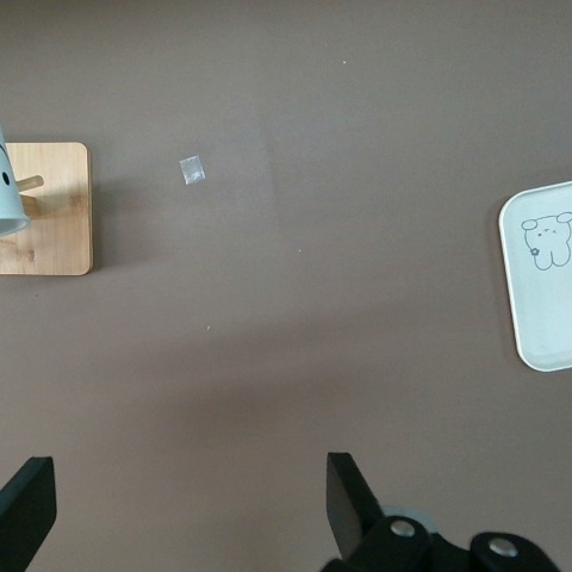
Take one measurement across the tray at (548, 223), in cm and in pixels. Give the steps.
True size ≈ 22.1 cm
Edge pixels: (549, 186), (549, 371)
Size in pixels = 371 − 186 = 185 px
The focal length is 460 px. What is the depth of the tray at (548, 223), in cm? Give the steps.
Distance from the camera = focal length × true size / size in pixels = 460 × 22.1 / 185 = 55.0 cm
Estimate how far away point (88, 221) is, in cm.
56.6
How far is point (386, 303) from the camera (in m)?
0.56
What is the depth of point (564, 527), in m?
0.58
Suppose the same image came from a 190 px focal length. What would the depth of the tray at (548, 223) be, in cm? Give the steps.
Distance from the camera = focal length × true size / size in pixels = 190 × 22.1 / 185 = 22.7 cm
